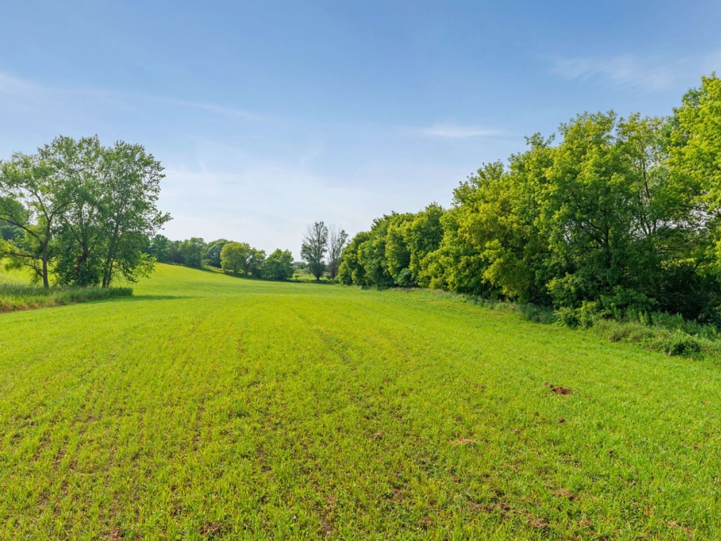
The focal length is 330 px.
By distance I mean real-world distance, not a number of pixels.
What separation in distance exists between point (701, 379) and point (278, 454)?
12.2 m

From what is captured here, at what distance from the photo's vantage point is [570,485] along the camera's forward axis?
14.4ft

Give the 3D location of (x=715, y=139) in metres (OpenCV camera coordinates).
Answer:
(16.86, -6.18, 14.24)

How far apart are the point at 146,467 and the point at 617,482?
6.74 m

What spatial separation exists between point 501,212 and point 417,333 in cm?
1528

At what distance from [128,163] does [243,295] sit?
1923 centimetres

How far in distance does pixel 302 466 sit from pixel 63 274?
40.6m

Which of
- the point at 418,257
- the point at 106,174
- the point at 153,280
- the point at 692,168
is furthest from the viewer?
the point at 153,280

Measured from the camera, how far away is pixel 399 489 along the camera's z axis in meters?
4.48

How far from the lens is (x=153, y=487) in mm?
4541

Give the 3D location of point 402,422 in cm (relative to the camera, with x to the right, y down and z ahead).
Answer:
(83, 290, 623)

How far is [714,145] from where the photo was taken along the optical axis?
1414 centimetres

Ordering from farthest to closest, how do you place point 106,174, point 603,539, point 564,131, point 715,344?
point 106,174 > point 564,131 > point 715,344 > point 603,539

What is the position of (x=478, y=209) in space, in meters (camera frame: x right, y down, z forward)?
(10.31, -5.25, 27.62)

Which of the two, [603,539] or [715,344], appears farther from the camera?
[715,344]

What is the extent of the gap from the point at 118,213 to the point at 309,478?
42.2 metres

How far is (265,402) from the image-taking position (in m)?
7.02

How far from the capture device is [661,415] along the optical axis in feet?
21.6

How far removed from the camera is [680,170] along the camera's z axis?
15.8 m

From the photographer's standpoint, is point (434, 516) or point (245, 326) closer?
point (434, 516)

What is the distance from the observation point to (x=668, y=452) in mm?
5139

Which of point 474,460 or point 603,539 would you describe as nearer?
point 603,539

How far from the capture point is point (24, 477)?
15.8 ft
